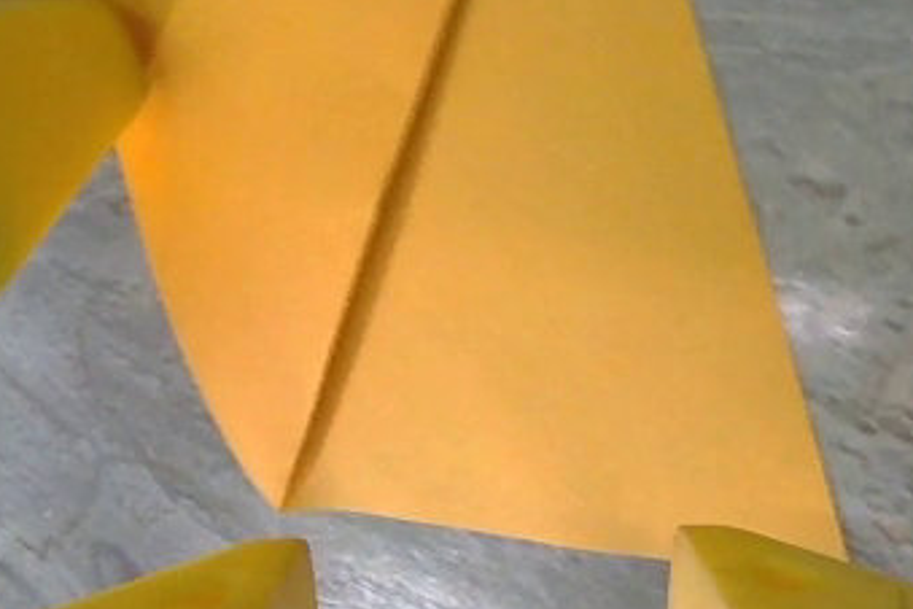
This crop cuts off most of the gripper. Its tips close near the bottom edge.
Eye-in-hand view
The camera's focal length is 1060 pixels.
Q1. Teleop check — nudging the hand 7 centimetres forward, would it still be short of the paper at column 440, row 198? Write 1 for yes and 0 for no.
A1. 0

